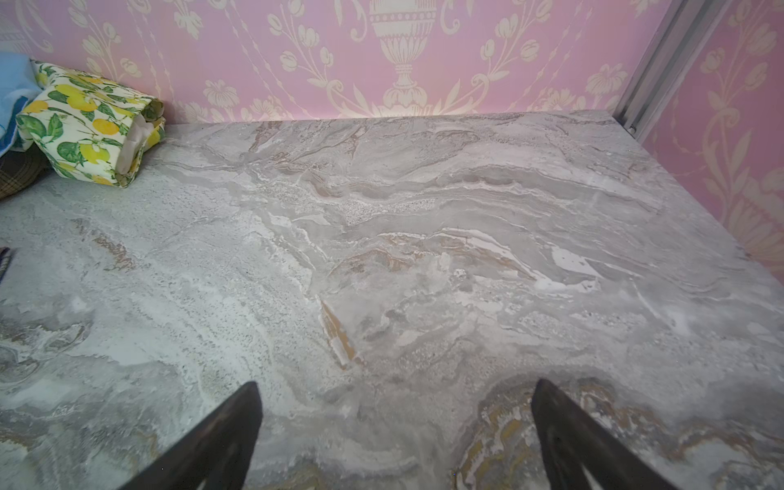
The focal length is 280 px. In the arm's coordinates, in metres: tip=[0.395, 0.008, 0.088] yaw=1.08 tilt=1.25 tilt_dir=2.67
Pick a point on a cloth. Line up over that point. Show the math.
Cloth: at (94, 123)
Where the gripper would land: (398, 444)
Offset right in the image ≈ -0.325 m
Offset up in the image ≈ 0.267 m
Image right, in the arm's axes = (cos(yaw), sin(yaw)) = (cos(1.08), sin(1.08)) = (0.471, 0.882)
Image up, in the arm's axes = (-sin(yaw), cos(yaw)) = (-0.882, 0.471)
Move = offset right * image right + offset up * image up = -0.325 * (0.471, 0.882) + 0.267 * (-0.882, 0.471) = (-0.389, -0.161) m
New position = tip + move = (0.395, 0.008) + (-0.389, -0.161) = (0.006, -0.153) m
Length of the move = sqrt((-0.389)^2 + (-0.161)^2) = 0.421 m
Lined up before moving (within 0.02 m)? 0.421 >= 0.02, so no
